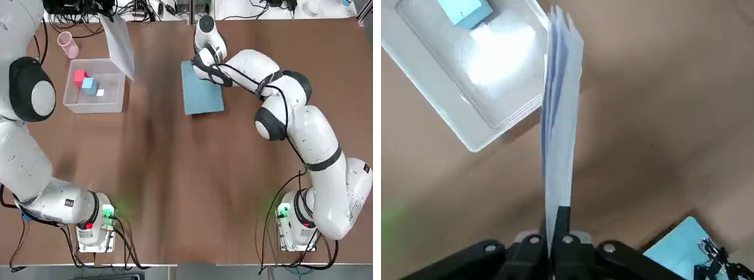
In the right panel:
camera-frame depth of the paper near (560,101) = 6.0 in.
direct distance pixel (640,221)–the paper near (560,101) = 19.8 in.
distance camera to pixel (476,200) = 23.2 in.
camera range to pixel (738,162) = 20.5 in.
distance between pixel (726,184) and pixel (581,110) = 13.9 in.
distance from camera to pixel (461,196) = 23.2 in.
